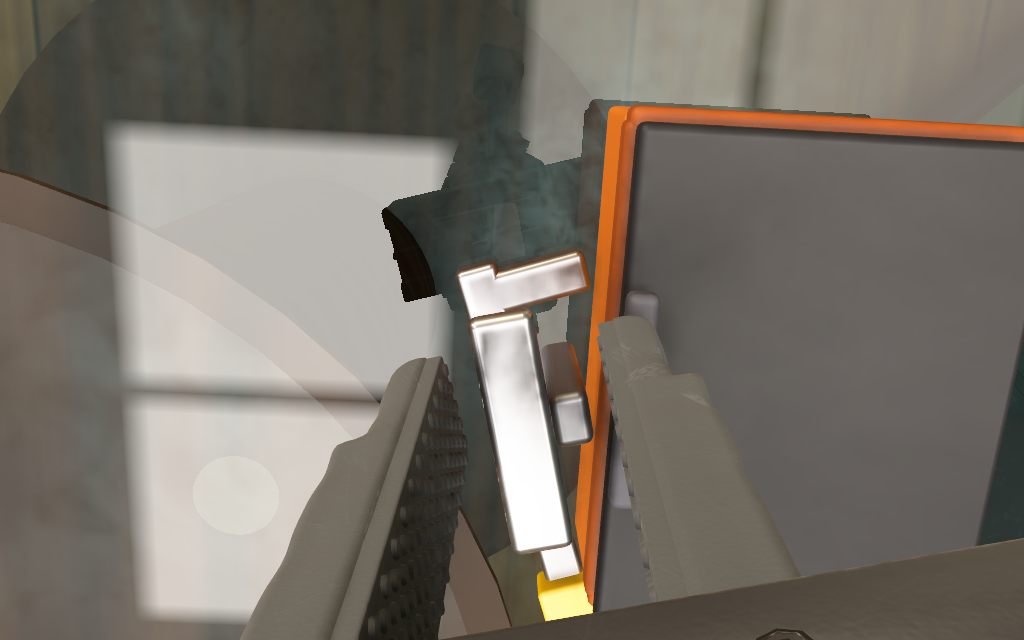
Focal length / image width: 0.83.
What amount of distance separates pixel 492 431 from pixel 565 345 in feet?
0.137

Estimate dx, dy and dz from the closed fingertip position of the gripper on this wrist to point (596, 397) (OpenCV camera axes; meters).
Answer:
(0.018, 0.005, 0.039)

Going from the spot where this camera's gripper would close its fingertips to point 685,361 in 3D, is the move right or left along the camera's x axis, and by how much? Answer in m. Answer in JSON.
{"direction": "right", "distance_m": 0.034}

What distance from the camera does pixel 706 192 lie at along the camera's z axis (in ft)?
0.591

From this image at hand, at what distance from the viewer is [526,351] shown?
0.167 m

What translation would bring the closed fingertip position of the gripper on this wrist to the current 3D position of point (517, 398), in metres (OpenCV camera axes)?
(-0.003, 0.000, -0.016)

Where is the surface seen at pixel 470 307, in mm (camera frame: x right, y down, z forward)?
(-12, -3, 240)

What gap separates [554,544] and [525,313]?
0.050 metres

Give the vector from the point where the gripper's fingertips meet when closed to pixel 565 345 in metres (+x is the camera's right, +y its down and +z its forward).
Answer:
(0.009, -0.009, 0.021)

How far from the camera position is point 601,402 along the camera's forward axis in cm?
20.7

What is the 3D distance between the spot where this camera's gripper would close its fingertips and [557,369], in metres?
0.009

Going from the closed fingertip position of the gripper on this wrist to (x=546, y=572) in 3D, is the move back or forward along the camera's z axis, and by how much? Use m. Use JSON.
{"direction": "forward", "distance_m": 0.077}

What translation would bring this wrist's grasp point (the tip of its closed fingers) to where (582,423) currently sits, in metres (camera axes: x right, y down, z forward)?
(0.010, 0.006, -0.009)

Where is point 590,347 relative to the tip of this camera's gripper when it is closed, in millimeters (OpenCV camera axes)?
(18, -7, 57)

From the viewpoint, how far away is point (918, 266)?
185mm

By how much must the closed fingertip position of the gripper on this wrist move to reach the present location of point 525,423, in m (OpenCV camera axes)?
(-0.001, 0.006, -0.014)

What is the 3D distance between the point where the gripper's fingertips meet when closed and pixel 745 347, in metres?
0.048

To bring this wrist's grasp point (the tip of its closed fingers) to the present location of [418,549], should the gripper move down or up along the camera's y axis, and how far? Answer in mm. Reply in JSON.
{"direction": "down", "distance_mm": 20}

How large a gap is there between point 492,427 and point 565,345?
42 mm

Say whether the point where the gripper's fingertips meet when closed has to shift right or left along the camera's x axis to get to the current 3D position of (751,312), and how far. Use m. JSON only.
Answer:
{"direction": "right", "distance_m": 0.048}
